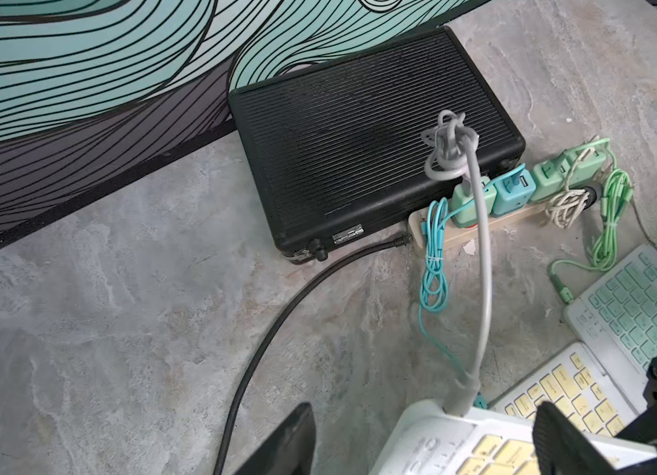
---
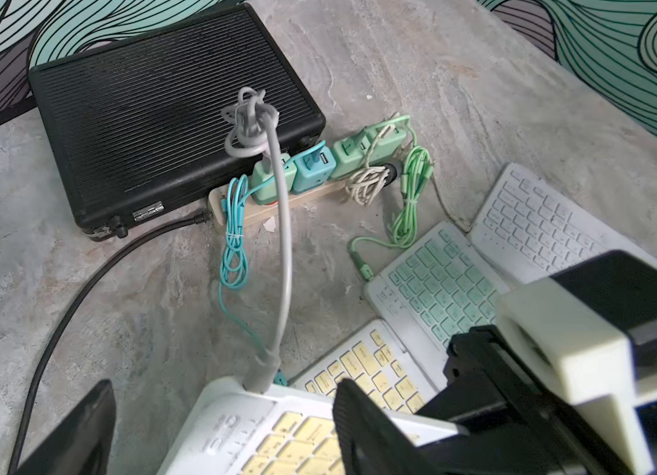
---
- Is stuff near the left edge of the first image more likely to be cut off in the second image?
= yes
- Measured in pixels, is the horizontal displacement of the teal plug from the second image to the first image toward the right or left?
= right
